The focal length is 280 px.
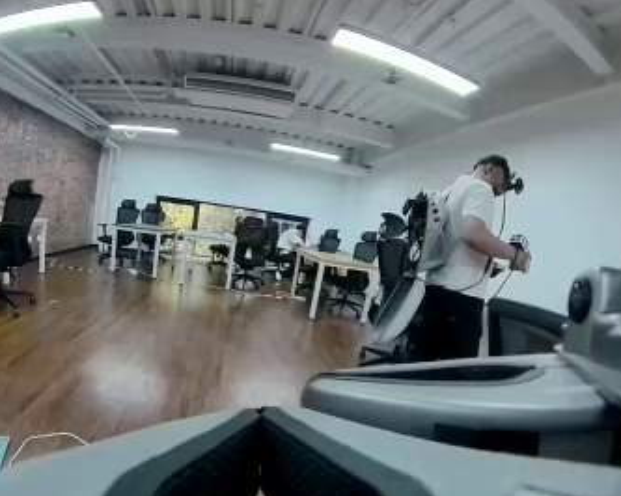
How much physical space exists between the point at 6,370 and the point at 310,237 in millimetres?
5031

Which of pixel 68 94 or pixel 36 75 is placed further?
pixel 68 94

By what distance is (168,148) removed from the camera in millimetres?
4919

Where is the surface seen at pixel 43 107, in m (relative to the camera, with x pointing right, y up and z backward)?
(-3.741, 2.199, -2.796)

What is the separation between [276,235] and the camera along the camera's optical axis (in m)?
5.451

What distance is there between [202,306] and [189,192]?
9.600 ft

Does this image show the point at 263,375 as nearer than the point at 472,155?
Yes

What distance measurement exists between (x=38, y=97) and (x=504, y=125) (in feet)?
19.007

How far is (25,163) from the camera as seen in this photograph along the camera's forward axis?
2702mm

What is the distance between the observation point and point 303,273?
4967 millimetres

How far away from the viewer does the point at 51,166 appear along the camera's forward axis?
10.959ft

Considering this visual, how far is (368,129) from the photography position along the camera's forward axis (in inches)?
176.88

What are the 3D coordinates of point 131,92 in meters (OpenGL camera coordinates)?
(-2.288, 2.156, -3.062)

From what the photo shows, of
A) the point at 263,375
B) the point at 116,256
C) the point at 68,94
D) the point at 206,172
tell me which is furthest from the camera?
the point at 206,172

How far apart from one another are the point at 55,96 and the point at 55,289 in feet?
8.982

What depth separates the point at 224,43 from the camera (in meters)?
2.321

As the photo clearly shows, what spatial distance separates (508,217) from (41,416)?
378.1 centimetres

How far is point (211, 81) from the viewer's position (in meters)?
3.077

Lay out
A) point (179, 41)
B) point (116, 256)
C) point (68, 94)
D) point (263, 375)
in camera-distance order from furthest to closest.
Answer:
point (116, 256), point (68, 94), point (179, 41), point (263, 375)

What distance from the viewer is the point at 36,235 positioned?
10.289 feet

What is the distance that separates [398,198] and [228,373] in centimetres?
377.5

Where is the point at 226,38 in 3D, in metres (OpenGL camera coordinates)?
(-0.722, 2.034, -2.308)

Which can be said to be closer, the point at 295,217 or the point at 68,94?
the point at 68,94
